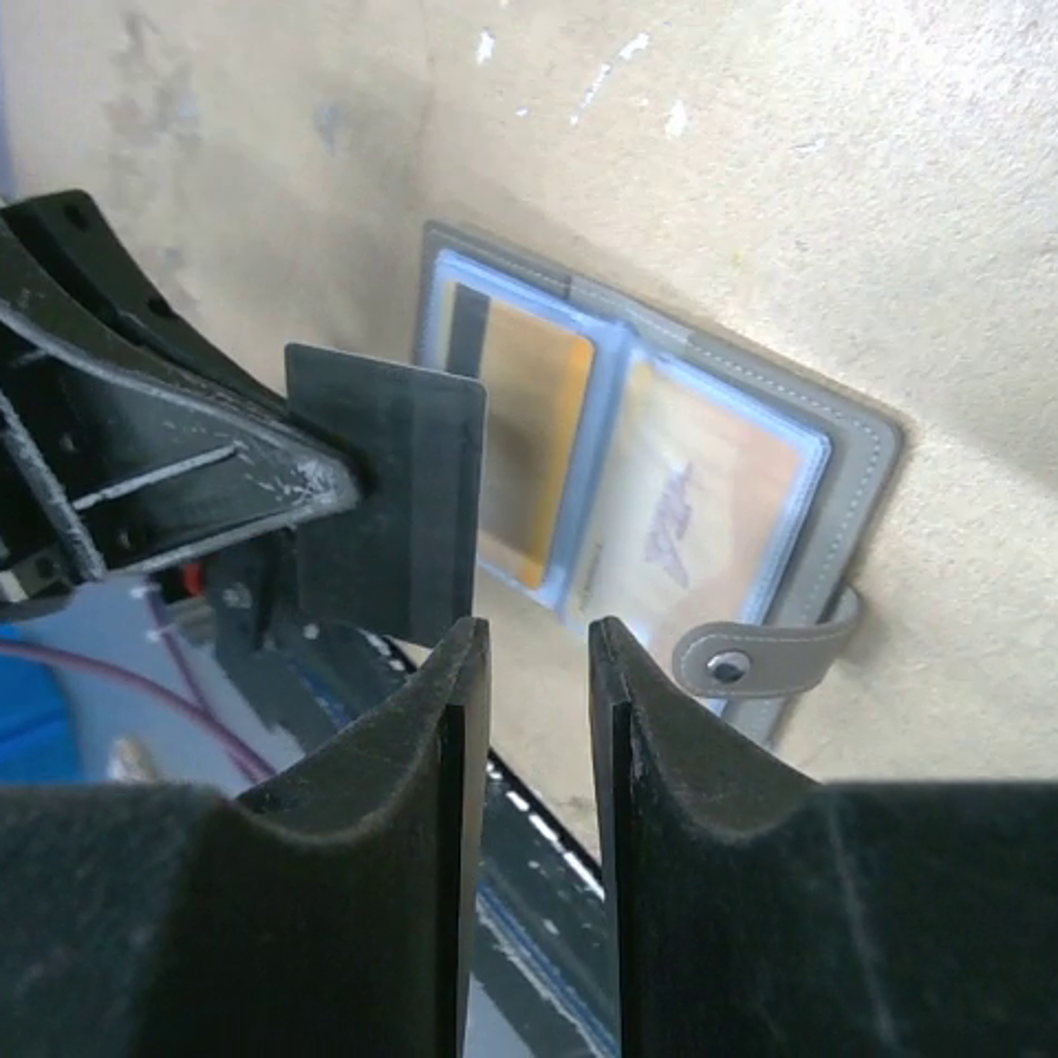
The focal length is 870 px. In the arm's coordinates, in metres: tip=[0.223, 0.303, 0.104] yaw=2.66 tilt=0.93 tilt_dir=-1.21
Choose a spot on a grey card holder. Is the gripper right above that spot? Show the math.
Grey card holder: pixel (743, 662)
Going straight down, the gripper lands at: (787, 527)
Gap right in the picture: about 0.007 m, after correcting for the viewing angle (in raw pixels, the point is left of the landing spot)
Gap up in the picture: about -0.024 m
Picture right, in the arm's axes = (cos(yaw), sin(yaw)) = (cos(2.66), sin(2.66)) = (-0.886, 0.463)
Picture up, in the arm's axes = (-sin(yaw), cos(yaw)) = (-0.463, -0.886)
Move = gap right * picture right + gap up * picture up = 0.007 * (-0.886, 0.463) + (-0.024) * (-0.463, -0.886) = (0.005, 0.025) m
New position = tip + move = (0.223, 0.303) + (0.005, 0.025) = (0.228, 0.328) m
Length of the move = sqrt(0.005^2 + 0.025^2) = 0.025 m
Lined up (within 0.02 m)? 0.025 >= 0.02, so no
